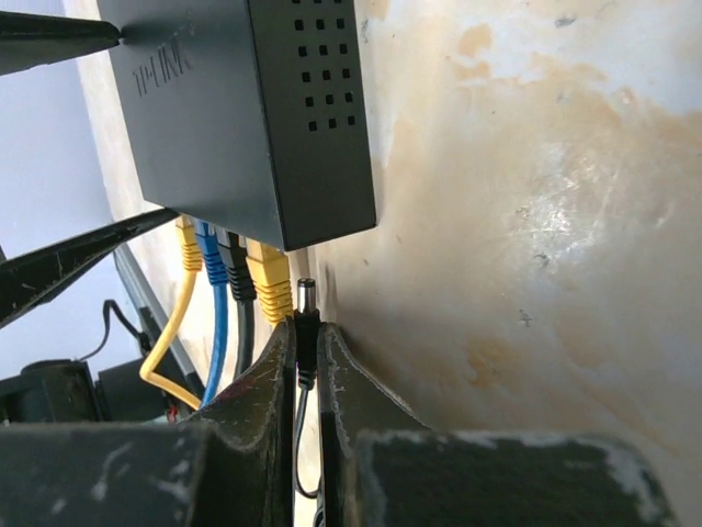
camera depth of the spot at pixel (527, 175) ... 78 mm
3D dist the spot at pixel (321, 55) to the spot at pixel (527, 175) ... 52 mm
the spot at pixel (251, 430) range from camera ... 70 mm
